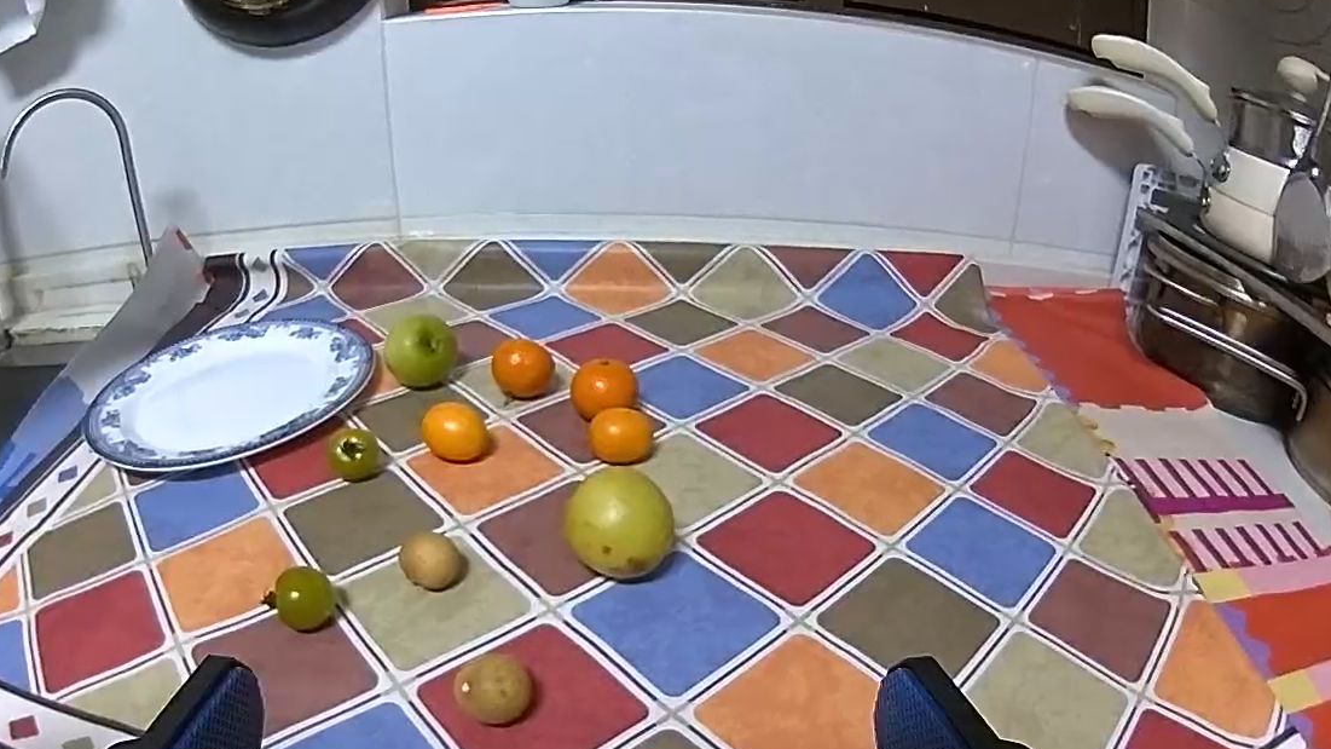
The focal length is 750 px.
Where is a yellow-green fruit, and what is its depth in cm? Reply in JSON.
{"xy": [615, 514], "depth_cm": 32.1}
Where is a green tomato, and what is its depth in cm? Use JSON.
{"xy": [306, 601], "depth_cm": 30.5}
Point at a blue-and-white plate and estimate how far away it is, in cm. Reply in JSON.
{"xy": [226, 395], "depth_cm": 50.0}
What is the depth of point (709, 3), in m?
0.592
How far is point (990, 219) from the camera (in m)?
0.609
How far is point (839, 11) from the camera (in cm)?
58.2
